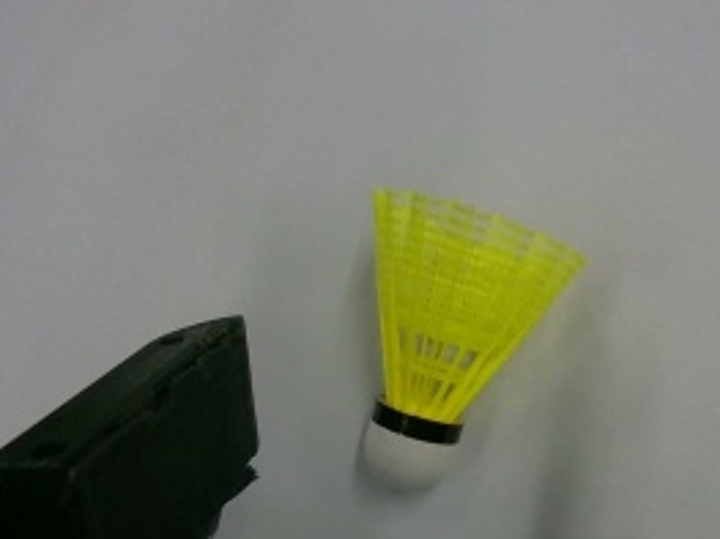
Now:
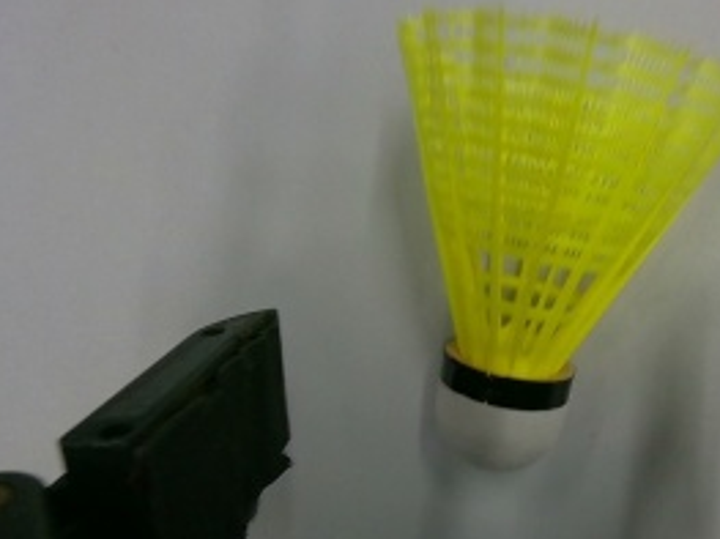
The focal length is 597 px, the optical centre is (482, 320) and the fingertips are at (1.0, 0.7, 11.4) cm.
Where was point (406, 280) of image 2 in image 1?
[358, 353]
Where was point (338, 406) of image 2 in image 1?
[294, 441]
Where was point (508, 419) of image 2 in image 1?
[417, 448]
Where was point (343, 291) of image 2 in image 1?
[310, 357]
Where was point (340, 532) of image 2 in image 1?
out of view
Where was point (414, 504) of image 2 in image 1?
[343, 523]
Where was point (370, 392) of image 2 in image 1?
[320, 433]
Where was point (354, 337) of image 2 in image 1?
[313, 391]
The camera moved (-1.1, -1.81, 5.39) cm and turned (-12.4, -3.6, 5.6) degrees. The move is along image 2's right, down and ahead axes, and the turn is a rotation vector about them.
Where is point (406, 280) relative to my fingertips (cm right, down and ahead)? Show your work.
Match in image 1: (358, 353)
Lens distortion: small
Corrected for the turn = (358, 353) rotated by (12.4, 3.6, -5.6) degrees = (393, 234)
Parallax in y = 234 - 280 = -46 px
Pixels from centre = 234 - 320 = -86 px
Depth = (focal length × move down - pixels from centre × move ahead) / parallax = (597 × (-1.81) - (-86) × 5.39) / (-46) = (-1080.57 - (-463.54)) / (-46) = -617.03 / (-46) = 13.4 cm
Right of the camera = (x - centre x) × depth / focal length = (406 - 482) × 13.4 / 597 = -1.7 cm
Down from the camera = (y - centre y) × depth / focal length = (280 - 320) × 13.4 / 597 = -0.9 cm
Offset = (right, down, depth) - fingertips = (-1.7, -0.9, 13.4) - (1.0, 0.7, 11.4) = (-2.7, -1.6, 2.0) cm
Between the fingers? no
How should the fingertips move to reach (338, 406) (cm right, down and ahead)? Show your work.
Match in image 1: (294, 441)
Lens distortion: small
Corrected for the turn = (294, 441) rotated by (12.4, 3.6, -5.6) degrees = (344, 325)
Parallax in y = 325 - 406 = -81 px
Pixels from centre = 325 - 320 = 5 px
Depth = (focal length × move down - pixels from centre × move ahead) / parallax = (597 × (-1.81) - 5 × 5.39) / (-81) = (-1080.57 - 26.95) / (-81) = -1107.52 / (-81) = 13.7 cm
Right of the camera = (x - centre x) × depth / focal length = (338 - 482) × 13.7 / 597 = -3.3 cm
Down from the camera = (y - centre y) × depth / focal length = (406 - 320) × 13.7 / 597 = 2.0 cm
Offset = (right, down, depth) - fingertips = (-3.3, 2.0, 13.7) - (1.0, 0.7, 11.4) = (-4.3, 1.3, 2.3) cm
Between the fingers? no
